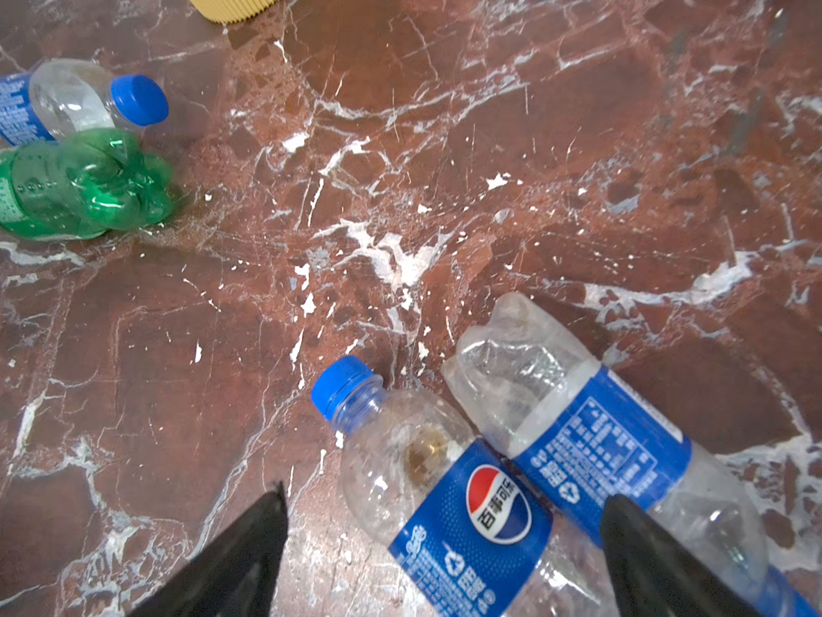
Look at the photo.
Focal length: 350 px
### If the camera image were mistakenly flipped horizontally, would the green bottle at pixel 70,189 appear to the right or left of the gripper? Answer in JSON.
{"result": "right"}

### Taking min over x of the image's centre point and the green bottle at pixel 70,189, which would be picked, the centre or the object? Answer in JSON.
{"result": "the object"}

### If y increases upward from the bottom of the image, is the y of the green bottle at pixel 70,189 minus the y of the blue-capped bottle at pixel 494,558 negative or positive? Answer in JSON.
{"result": "positive"}

### Should the photographer's focus distance for the green bottle at pixel 70,189 be set nearer or farther compared with that for the blue-capped bottle at pixel 494,558? Answer in JSON.
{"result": "farther"}

### If you read the image row by row starting at the bottom edge, which of the green bottle at pixel 70,189 or the blue-capped bottle at pixel 494,558 comes up first? Answer in JSON.
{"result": "the blue-capped bottle"}

